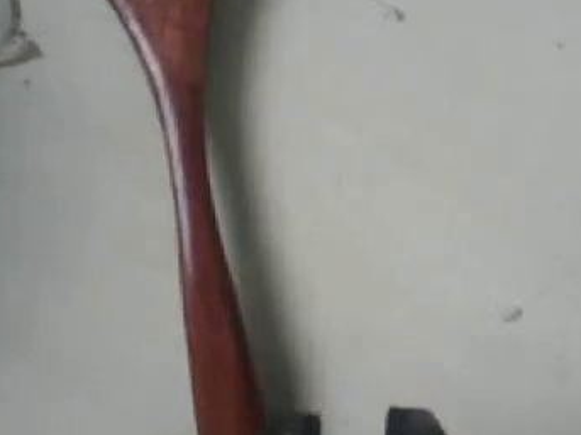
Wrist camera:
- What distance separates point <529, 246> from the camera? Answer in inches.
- 7.0 inches
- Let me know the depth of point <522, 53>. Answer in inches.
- 7.2 inches
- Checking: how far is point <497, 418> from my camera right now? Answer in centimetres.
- 17.4 centimetres
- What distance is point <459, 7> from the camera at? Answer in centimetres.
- 18.3 centimetres
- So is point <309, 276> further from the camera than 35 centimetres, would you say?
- no
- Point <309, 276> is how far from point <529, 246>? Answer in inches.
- 1.9 inches
